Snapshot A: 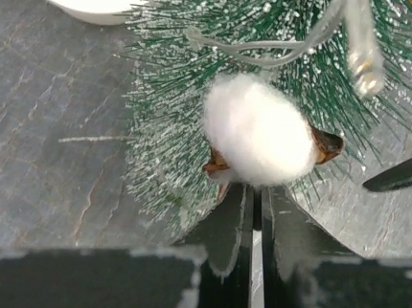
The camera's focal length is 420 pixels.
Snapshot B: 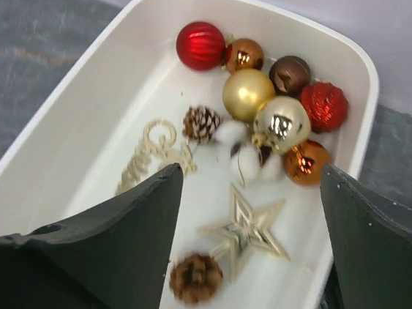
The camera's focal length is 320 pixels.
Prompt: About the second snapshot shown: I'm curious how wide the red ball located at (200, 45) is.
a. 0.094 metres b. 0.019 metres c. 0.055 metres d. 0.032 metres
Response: c

